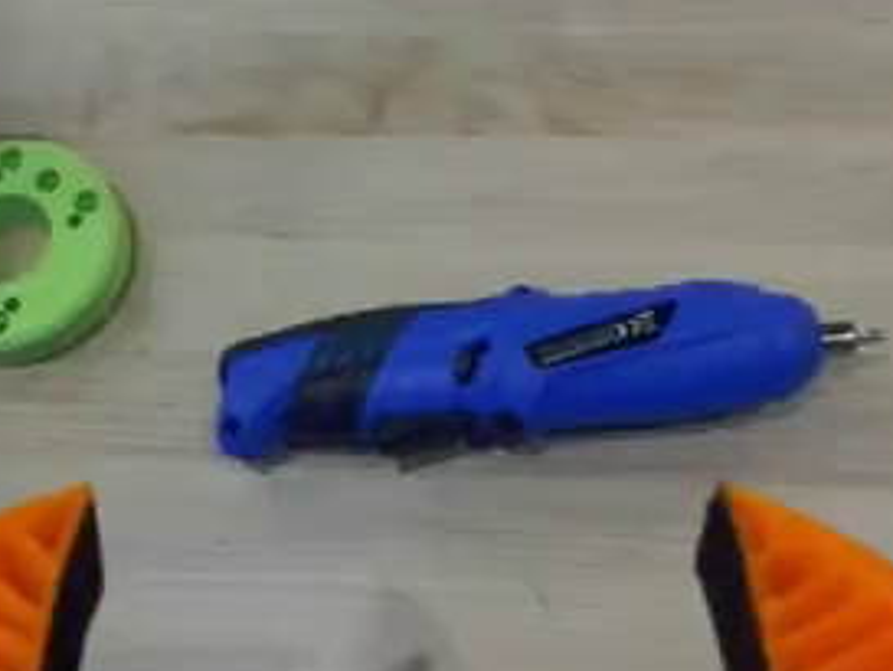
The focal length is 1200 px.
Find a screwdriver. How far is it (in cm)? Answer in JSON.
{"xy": [515, 371], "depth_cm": 39.1}
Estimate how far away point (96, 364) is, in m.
0.46
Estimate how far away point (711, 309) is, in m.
0.39
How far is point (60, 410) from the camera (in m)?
0.45
